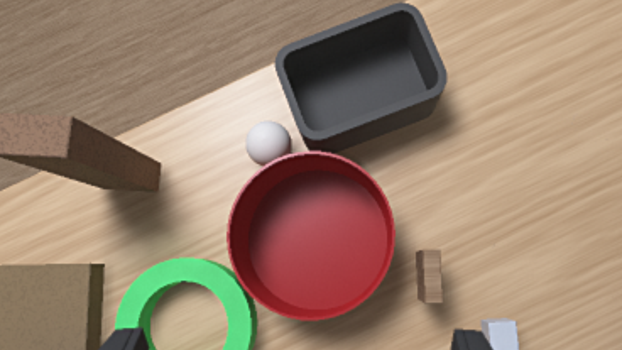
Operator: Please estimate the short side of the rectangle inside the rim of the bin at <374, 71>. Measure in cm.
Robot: Roughly 7.1 centimetres.
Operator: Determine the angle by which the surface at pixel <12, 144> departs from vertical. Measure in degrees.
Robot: Roughly 89 deg.
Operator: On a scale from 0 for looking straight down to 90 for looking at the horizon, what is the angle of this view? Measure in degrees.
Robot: Roughly 13 deg.
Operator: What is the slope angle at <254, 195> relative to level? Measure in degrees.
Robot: Roughly 88 deg.
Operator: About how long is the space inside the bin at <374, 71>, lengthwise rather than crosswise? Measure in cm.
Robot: Roughly 11.3 centimetres.
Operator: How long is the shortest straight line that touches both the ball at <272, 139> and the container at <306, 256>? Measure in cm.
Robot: Roughly 0.7 centimetres.
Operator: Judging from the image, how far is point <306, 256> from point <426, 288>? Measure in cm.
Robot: Roughly 11.2 centimetres.
